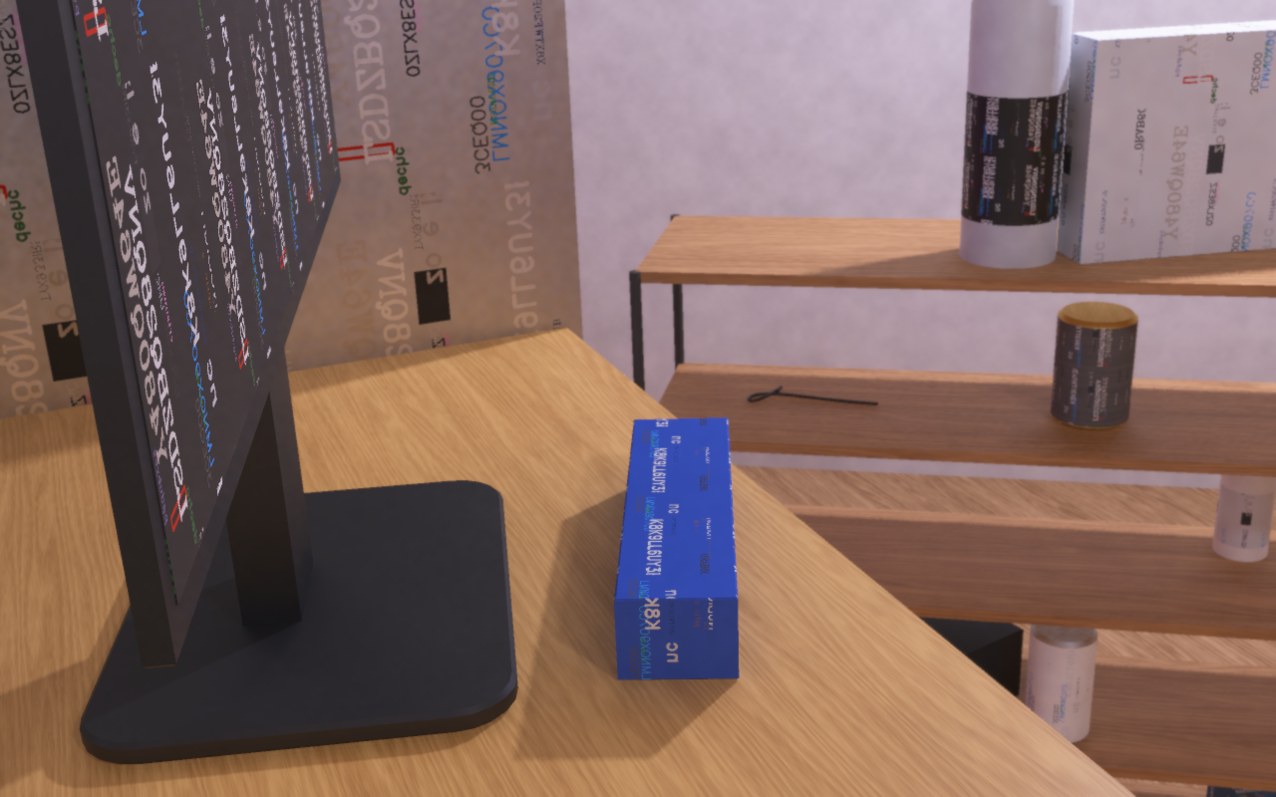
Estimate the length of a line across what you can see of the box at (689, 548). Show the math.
True size ≈ 4.9 cm
Endpoints: (620, 549), (735, 548)
Apparent size = sqrt((735 - 620)^2 + (549 - 548)^2) = 115 px
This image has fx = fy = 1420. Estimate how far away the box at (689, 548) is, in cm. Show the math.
Distance = focal length * true size / apparent size = 1420 * 4.9 / 115 = 60.5 cm
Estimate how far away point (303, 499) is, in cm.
64.7
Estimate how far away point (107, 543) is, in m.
0.713
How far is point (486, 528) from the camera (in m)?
0.690
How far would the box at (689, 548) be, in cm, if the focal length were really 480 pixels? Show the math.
Distance = focal length * true size / apparent size = 480 * 4.9 / 115 = 20.5 cm
